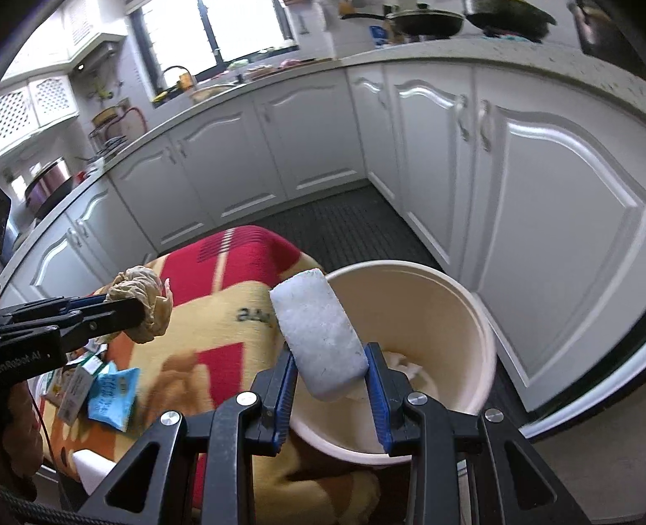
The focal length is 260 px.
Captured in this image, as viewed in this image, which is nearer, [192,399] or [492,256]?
[192,399]

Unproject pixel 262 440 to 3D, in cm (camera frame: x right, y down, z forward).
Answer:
(-1.8, 5.1, 6.1)

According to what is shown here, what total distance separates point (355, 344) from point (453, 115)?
23.20 inches

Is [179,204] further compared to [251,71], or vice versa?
[179,204]

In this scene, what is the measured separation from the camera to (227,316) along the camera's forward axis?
263 millimetres

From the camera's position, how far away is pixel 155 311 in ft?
0.452

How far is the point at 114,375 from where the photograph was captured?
0.201 m

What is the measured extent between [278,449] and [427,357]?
428mm

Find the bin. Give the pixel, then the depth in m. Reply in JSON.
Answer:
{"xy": [483, 323], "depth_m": 0.253}

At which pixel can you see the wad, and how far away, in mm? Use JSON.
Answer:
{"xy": [146, 300], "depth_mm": 134}

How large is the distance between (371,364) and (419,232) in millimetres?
914

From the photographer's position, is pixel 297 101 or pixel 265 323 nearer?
pixel 265 323

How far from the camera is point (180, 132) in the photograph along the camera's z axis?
103.5 cm

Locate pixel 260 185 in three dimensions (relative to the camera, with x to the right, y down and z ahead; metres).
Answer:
(-0.337, -0.426, 1.344)

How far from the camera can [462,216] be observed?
1.971 ft

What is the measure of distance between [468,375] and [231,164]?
4.383ft

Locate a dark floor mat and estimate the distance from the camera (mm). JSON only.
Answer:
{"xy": [349, 226], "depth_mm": 1214}

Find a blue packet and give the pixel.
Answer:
(112, 394)

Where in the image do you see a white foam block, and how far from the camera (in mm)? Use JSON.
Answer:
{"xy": [317, 331], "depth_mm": 108}

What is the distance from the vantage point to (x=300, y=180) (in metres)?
1.376

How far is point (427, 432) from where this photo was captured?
0.057m

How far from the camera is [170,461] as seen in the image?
4.3cm
